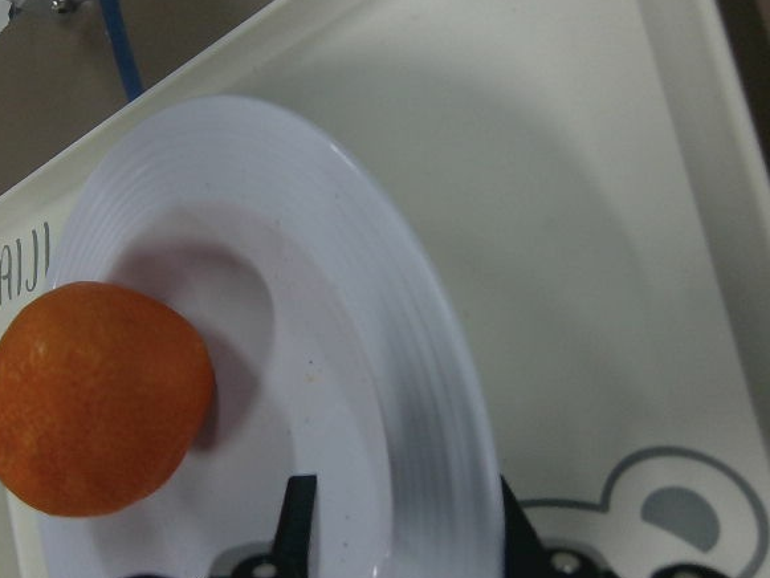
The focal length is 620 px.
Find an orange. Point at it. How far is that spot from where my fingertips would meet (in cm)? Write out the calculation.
Where the fingertips would meet: pixel (393, 511), depth ≈ 16.0 cm
Orange: pixel (97, 398), depth ≈ 18.4 cm
Forward = object depth - fingertip depth = 18.4 - 16.0 = 2.4 cm
Right of the fingertips ≈ -8.7 cm
Down from the fingertips ≈ -2.5 cm
Straight-line distance = √(forward² + right² + down²) = √(2.4² + (-8.7)² + (-2.5)²) = 9.4 cm
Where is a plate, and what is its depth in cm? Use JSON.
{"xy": [227, 210], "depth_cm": 18.8}
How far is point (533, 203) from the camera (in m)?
0.165
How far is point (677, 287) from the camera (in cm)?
14.6
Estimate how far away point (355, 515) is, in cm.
19.0
